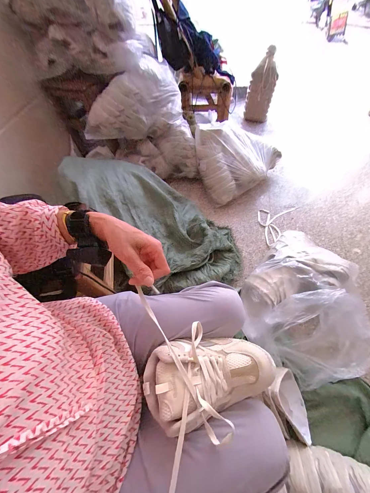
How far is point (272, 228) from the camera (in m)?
1.051
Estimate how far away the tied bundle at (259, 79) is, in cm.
142.9
